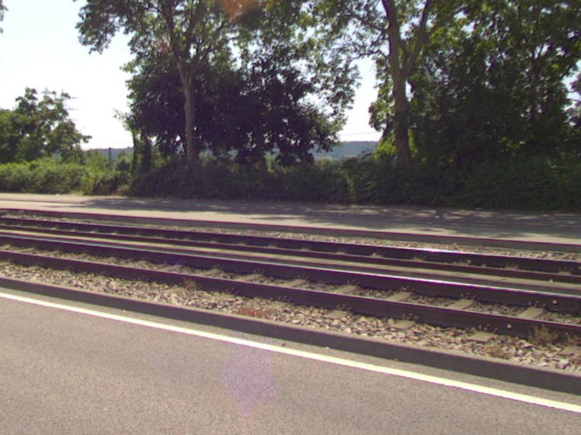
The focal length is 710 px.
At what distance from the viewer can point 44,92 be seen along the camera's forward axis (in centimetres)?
4816

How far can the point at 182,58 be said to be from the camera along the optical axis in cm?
3233

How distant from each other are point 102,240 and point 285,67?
2334 cm

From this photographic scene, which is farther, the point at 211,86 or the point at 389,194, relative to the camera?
the point at 211,86

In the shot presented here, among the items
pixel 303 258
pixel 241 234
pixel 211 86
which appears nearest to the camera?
pixel 303 258

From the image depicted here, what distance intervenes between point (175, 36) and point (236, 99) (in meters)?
3.77

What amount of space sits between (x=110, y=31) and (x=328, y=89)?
361 inches

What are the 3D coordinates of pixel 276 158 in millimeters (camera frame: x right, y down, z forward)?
(-627, -2537, 31892)

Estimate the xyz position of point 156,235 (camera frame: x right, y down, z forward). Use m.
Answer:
(-2.74, 0.37, 14.51)

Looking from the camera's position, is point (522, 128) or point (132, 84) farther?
point (132, 84)

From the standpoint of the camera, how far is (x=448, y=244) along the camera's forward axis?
1268 cm

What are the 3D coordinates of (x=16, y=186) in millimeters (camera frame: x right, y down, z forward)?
(-14245, -1470, 35658)

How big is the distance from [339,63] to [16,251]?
21.2 m

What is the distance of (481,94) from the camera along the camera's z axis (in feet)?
83.3

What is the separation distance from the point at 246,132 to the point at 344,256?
855 inches

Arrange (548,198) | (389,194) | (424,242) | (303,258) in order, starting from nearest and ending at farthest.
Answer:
(303,258), (424,242), (548,198), (389,194)

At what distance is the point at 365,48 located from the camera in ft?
95.2

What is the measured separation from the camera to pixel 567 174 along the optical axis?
936 inches

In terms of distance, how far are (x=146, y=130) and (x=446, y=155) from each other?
15184 mm

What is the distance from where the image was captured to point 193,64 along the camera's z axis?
3608cm

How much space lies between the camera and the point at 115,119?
34380 mm

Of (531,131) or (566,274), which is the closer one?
(566,274)

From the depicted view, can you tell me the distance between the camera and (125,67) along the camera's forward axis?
118 feet
